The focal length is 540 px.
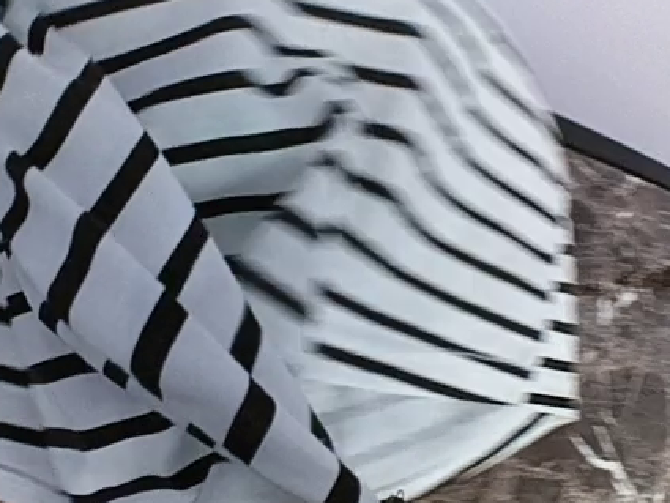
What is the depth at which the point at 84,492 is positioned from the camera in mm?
142

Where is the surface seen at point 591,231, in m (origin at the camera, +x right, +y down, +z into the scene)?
(0.154, -0.012, 0.299)

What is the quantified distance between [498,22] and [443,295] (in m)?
0.14

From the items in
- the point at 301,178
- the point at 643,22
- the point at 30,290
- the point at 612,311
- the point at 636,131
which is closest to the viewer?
the point at 30,290

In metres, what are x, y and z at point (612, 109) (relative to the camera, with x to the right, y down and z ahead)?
(0.180, -0.091, 0.311)

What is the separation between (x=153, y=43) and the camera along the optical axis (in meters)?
0.16

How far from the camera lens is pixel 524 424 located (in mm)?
239

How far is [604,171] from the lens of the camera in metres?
0.32

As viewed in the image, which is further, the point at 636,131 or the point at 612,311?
the point at 636,131

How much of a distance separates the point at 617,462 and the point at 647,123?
22.4 centimetres

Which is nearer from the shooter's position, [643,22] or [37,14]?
[37,14]

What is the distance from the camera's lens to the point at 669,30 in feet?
0.75

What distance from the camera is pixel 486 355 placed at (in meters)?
0.22

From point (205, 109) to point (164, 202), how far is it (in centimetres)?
4.3

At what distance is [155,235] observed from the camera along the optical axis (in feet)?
0.44

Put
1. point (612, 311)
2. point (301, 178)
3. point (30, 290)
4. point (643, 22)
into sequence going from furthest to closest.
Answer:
1. point (612, 311)
2. point (643, 22)
3. point (301, 178)
4. point (30, 290)

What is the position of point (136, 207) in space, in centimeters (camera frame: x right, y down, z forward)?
(-5.1, -1.1, 13.3)

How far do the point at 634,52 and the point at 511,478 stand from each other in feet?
0.76

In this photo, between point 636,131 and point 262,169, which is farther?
point 636,131

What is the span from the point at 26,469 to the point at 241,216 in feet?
0.35

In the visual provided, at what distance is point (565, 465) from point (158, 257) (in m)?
0.23

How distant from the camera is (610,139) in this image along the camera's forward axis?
13.51 inches

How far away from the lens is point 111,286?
0.425 ft
